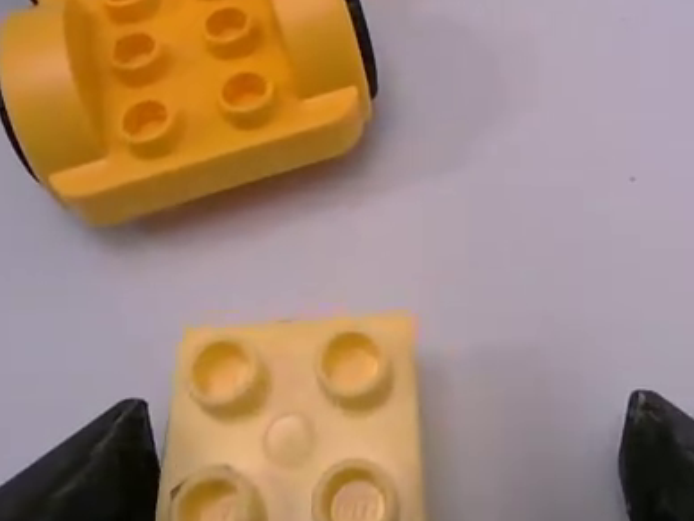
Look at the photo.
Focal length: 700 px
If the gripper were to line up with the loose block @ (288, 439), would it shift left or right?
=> left
